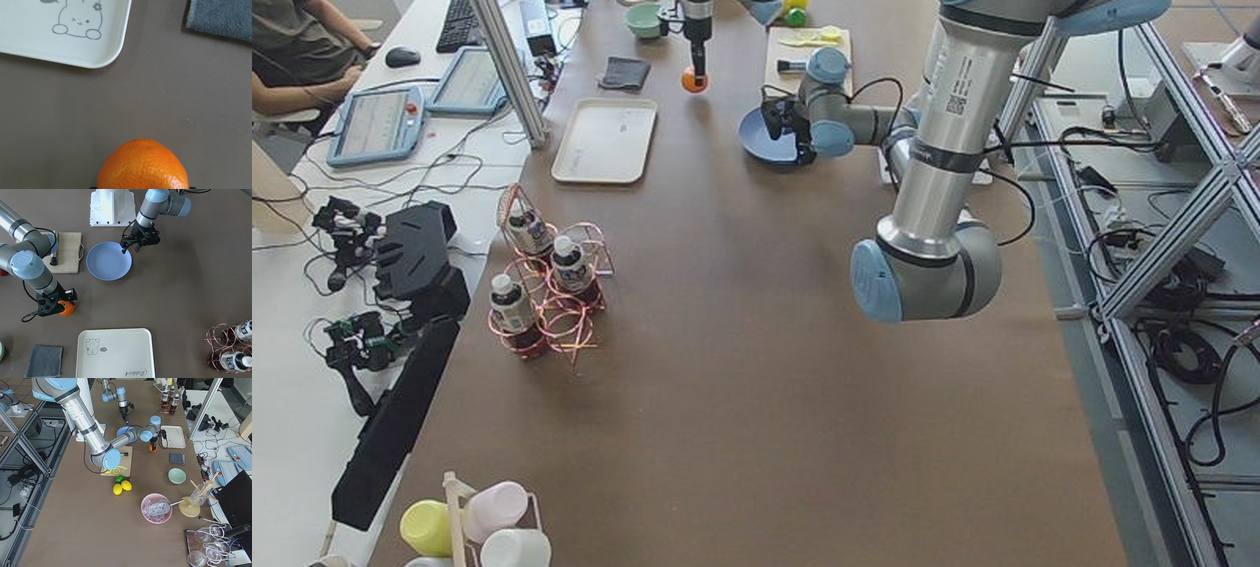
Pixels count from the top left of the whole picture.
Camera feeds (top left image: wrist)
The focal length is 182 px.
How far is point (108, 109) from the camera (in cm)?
20.7
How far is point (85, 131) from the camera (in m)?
0.208
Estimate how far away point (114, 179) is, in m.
0.134
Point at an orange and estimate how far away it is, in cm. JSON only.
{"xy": [143, 167], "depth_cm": 13.1}
